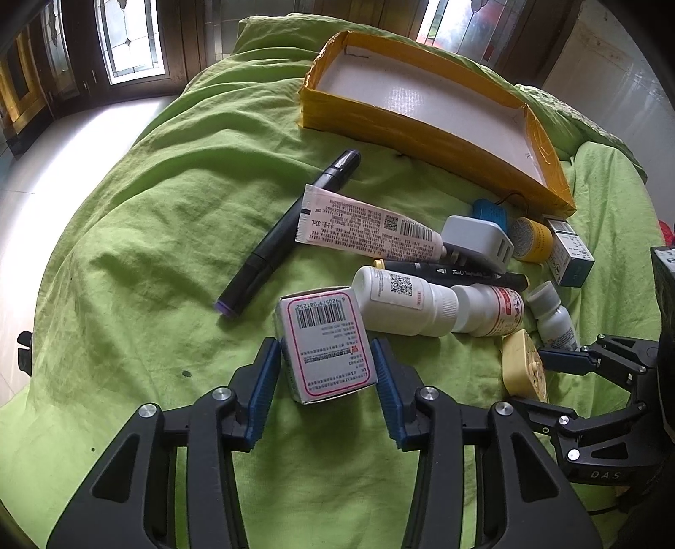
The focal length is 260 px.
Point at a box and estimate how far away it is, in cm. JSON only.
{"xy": [322, 336], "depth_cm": 9.8}
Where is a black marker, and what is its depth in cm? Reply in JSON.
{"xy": [277, 243], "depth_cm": 14.3}
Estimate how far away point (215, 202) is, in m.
0.150
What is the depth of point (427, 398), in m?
0.073
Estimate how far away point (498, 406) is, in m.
0.064
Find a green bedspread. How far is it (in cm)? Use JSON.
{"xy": [130, 330], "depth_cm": 10.2}
